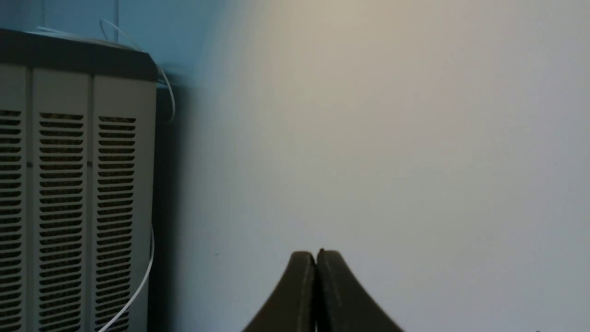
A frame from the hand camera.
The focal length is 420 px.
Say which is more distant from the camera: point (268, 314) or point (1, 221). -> Point (1, 221).
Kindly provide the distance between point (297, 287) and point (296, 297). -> 0.5 centimeters.
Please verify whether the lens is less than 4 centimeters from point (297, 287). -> No.
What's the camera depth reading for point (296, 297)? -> 8.8 centimeters.
